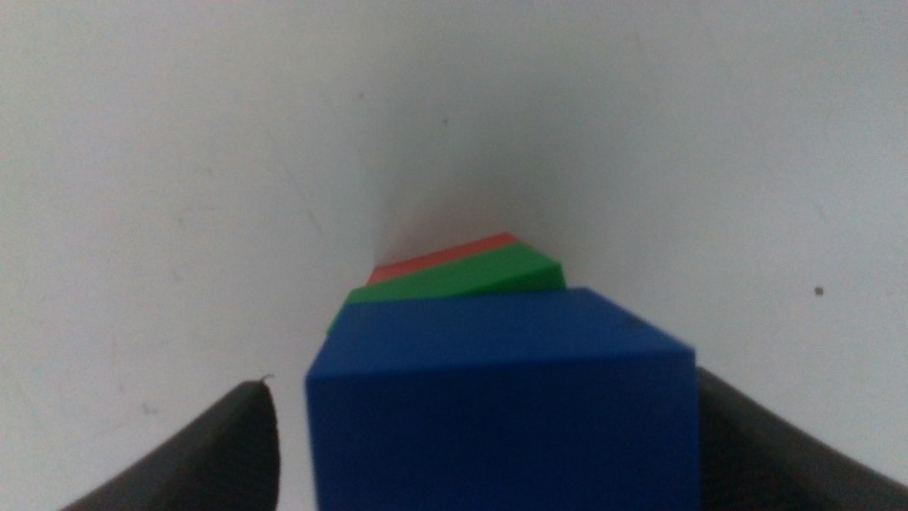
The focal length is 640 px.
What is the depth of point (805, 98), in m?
0.227
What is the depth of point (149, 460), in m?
0.088
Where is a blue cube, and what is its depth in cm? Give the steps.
Pixel: (502, 402)
Edges: (308, 404), (696, 398)
Span in pixels = √((696 - 308)² + (404 - 398)²) = 388 px
Actual span ≈ 6.4 cm
Depth = focal length × actual span / span in pixels = 640 × 6.4 / 388 = 10.6 cm
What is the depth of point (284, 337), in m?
0.231
